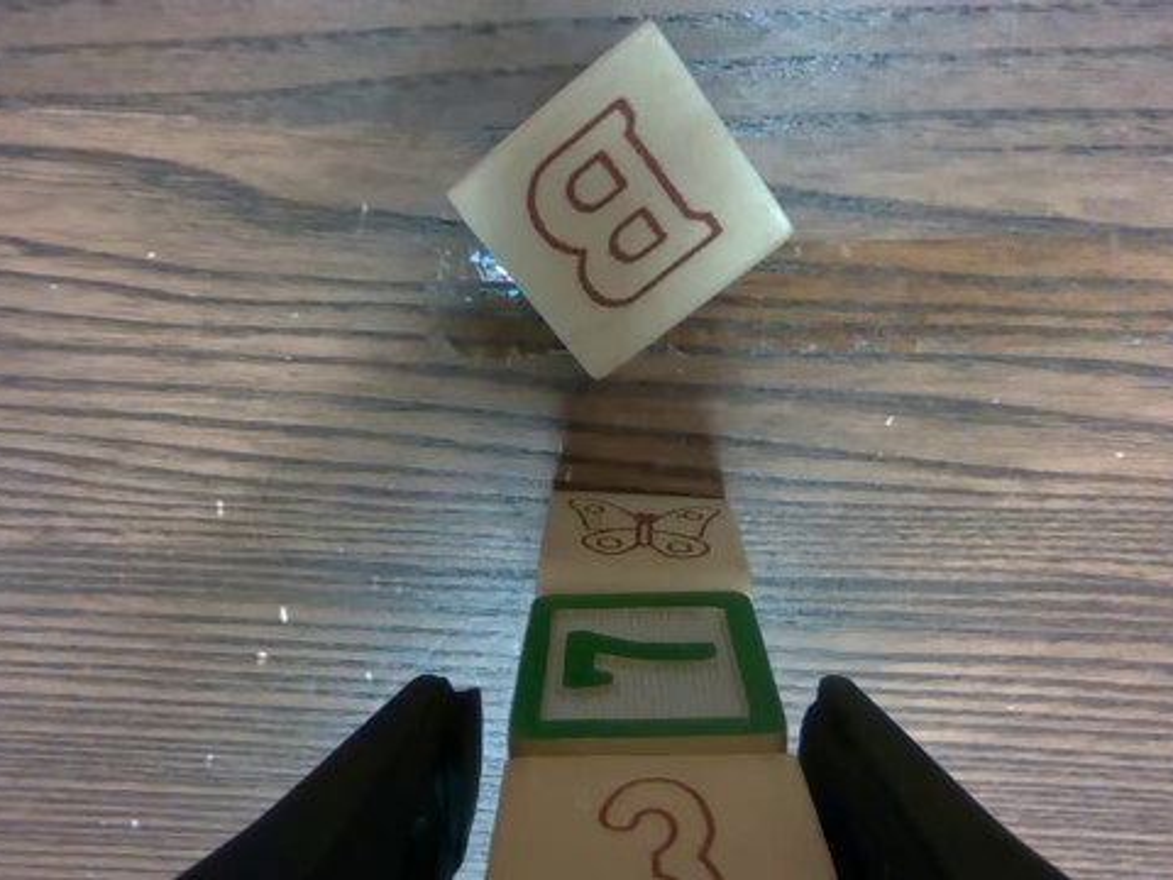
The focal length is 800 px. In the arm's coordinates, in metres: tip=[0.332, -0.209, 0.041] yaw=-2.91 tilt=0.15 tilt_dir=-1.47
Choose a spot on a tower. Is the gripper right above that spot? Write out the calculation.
Tower: pixel (648, 666)
Spot straight below the gripper: (603, 548)
Error right in the image ≈ 0.004 m
Error up in the image ≈ 0.008 m, ignoring height (the point only appears below the landing spot because of the viewpoint)
Image right, in the arm's axes = (cos(yaw), sin(yaw)) = (cos(-2.91), sin(-2.91)) = (-0.973, -0.230)
Image up, in the arm's axes = (-sin(yaw), cos(yaw)) = (0.230, -0.973)
Move = error right × image right + error up × image up = 0.004 × (-0.973, -0.230) + 0.008 × (0.230, -0.973) = (-0.002, -0.009) m
Target = tip + move = (0.332, -0.209) + (-0.002, -0.009) = (0.330, -0.218) m
Distance to move = √((-0.002)² + (-0.009)²) = 0.009 m
Lined up (within 0.02 m)? 0.009 < 0.02, so yes
